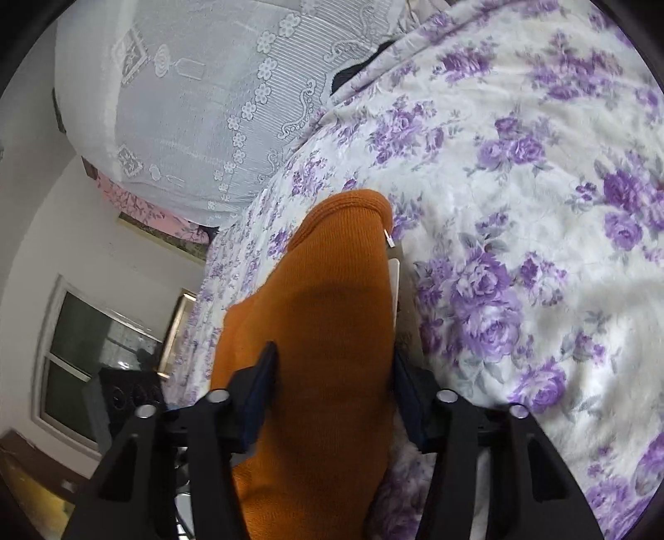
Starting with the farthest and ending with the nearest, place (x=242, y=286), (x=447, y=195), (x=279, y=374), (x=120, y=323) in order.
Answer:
(x=120, y=323)
(x=242, y=286)
(x=447, y=195)
(x=279, y=374)

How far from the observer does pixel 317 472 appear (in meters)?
0.083

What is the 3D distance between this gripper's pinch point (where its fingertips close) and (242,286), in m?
0.266

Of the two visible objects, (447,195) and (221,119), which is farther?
(221,119)

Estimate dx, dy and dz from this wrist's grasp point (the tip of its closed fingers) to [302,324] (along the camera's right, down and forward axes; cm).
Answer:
(-1.4, -1.9, -2.1)

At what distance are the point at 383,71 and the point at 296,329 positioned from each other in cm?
29.0

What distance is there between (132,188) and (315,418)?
1128mm

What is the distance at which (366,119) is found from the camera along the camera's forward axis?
0.749 feet

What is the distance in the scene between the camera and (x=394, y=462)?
9.0 cm

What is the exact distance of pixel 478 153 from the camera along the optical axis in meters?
0.113

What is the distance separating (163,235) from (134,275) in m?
0.331

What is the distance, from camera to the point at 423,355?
0.105m

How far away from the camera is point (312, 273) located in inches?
4.58

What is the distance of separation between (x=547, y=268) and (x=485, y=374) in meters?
0.044

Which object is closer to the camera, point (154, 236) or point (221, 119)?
point (221, 119)

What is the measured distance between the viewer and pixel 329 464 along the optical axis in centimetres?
8.4

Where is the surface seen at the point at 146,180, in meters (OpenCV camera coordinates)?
(-0.692, -0.378, 0.700)

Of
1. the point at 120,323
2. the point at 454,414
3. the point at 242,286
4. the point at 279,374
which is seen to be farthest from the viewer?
the point at 120,323

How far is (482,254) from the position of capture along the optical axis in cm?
9.7

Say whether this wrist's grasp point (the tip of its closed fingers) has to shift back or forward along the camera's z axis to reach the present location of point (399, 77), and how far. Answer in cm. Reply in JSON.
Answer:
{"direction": "forward", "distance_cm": 5.7}

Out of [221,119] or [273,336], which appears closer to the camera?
[273,336]

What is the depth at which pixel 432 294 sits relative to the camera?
0.374 feet

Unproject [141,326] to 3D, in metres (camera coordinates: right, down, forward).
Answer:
(-1.262, 0.284, 1.314)

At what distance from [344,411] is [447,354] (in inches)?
1.85

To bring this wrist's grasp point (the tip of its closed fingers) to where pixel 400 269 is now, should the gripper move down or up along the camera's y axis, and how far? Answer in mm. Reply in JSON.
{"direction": "up", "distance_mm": 44}

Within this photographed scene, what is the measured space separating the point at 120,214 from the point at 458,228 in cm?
192.8

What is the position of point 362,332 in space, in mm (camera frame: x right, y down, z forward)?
(12, 20, 103)
